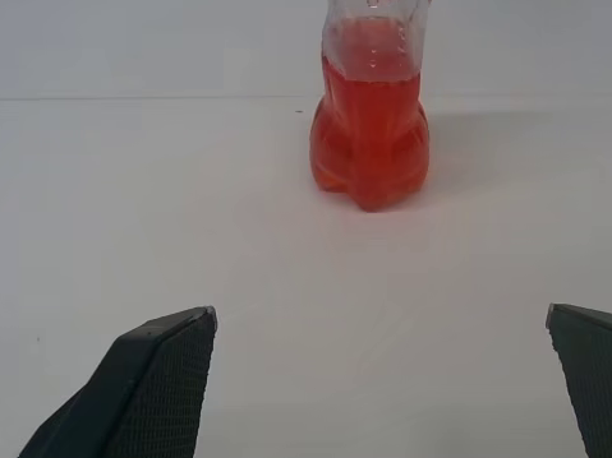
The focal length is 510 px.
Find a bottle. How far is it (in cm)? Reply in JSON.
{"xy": [369, 126], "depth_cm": 21.3}
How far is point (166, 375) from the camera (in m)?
0.076
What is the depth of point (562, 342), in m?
0.099
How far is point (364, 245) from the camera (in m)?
0.226
